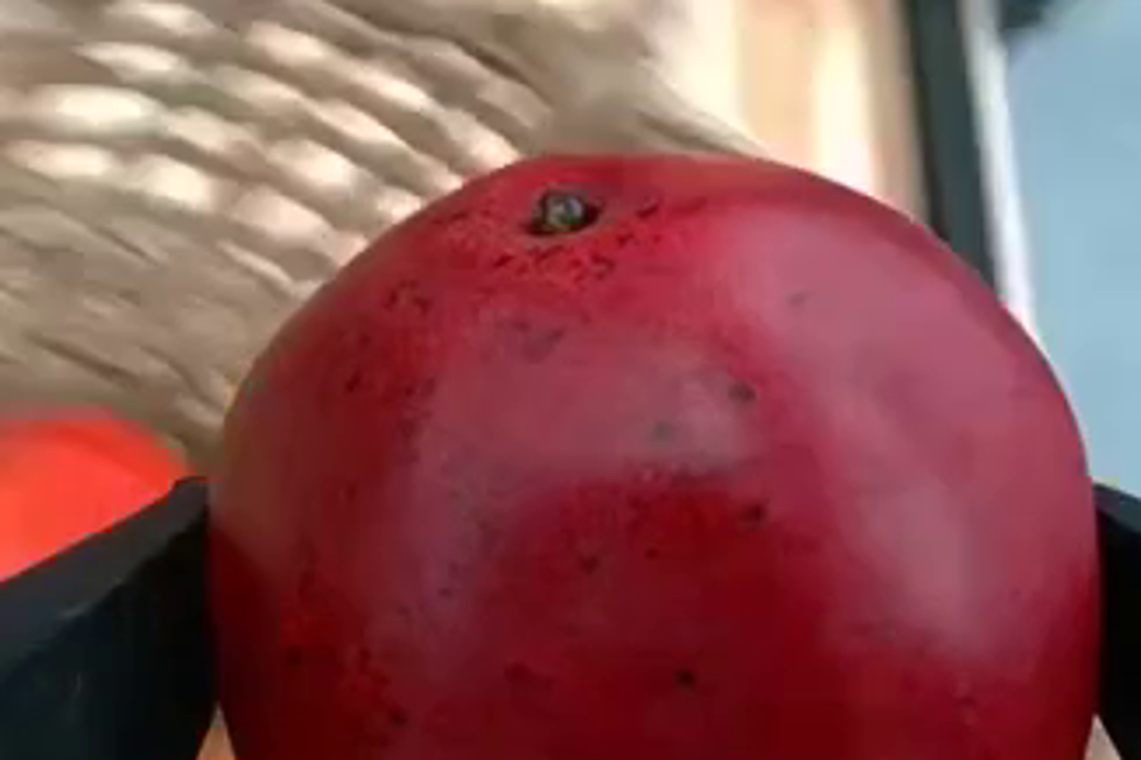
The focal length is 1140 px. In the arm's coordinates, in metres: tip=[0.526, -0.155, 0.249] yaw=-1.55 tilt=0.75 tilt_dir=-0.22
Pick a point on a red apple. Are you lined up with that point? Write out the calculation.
Red apple: pixel (645, 534)
Going straight down, the gripper lands at: (659, 520)
Error right in the picture: about -0.011 m
Error up in the picture: about -0.008 m
Picture right, in the arm's axes = (cos(yaw), sin(yaw)) = (cos(-1.55), sin(-1.55)) = (0.021, -1.000)
Picture up, in the arm's axes = (-sin(yaw), cos(yaw)) = (1.000, 0.021)
Move = error right * picture right + error up * picture up = -0.011 * (0.021, -1.000) + (-0.008) * (1.000, 0.021) = (-0.008, 0.011) m
New position = tip + move = (0.526, -0.155) + (-0.008, 0.011) = (0.518, -0.144) m
Length of the move = sqrt((-0.008)^2 + 0.011^2) = 0.014 m
Lined up (within 0.02 m)? 0.014 < 0.02, so yes
